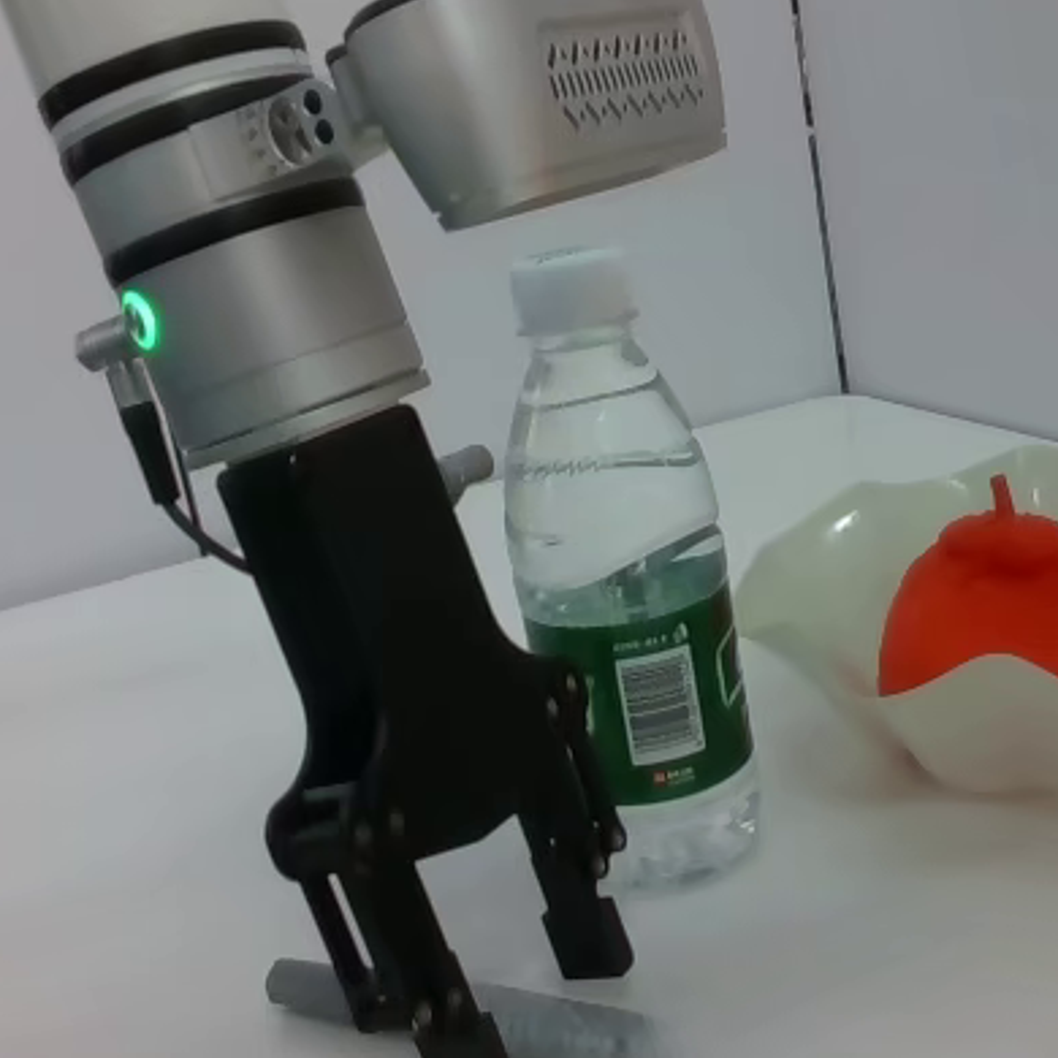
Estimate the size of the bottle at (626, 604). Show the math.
Real span: about 17.7 cm
Edge pixels: (565, 254), (675, 882)
Span in the image = sqrt((675 - 565)^2 + (882 - 254)^2) = 638 px
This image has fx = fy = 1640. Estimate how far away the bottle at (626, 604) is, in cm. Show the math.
Distance from the camera = focal length * real span / span in the image = 1640 * 17.7 / 638 = 45.5 cm
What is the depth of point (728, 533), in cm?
78.7
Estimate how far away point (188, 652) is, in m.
0.736
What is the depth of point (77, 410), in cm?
87.2
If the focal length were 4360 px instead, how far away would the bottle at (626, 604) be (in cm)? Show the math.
Distance from the camera = focal length * real span / span in the image = 4360 * 17.7 / 638 = 121.0 cm
